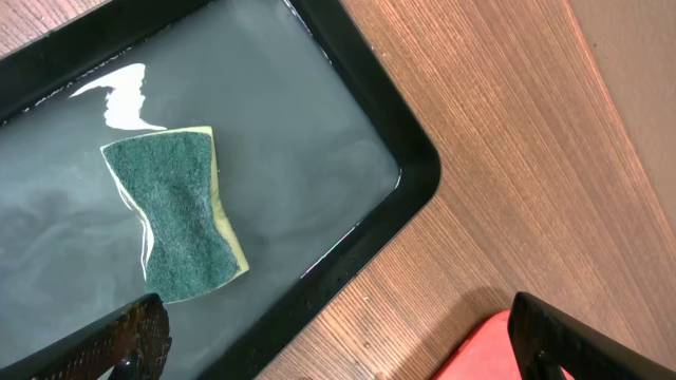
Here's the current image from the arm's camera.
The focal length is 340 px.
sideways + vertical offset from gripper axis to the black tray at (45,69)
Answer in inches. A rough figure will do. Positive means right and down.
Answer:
(-5, -2)
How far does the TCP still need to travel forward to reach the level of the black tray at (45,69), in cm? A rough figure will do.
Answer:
10
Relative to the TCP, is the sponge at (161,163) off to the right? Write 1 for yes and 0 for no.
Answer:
0
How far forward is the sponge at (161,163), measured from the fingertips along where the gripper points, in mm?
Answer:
87
